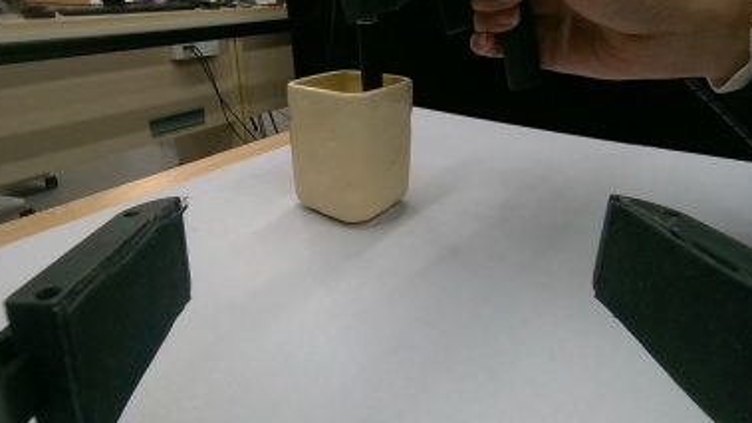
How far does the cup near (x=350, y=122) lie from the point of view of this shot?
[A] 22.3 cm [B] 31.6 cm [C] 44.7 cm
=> [B]
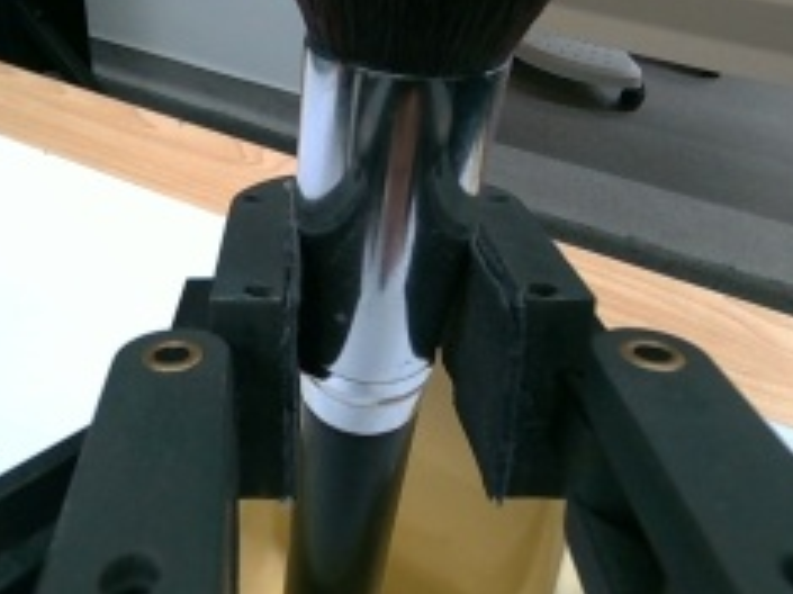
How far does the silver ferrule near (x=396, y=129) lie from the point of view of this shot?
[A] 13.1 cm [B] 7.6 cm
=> [B]
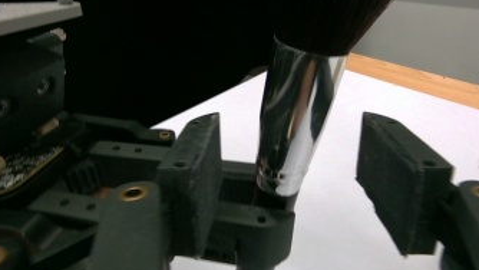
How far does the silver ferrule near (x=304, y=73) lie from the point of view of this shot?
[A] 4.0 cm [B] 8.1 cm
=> [B]
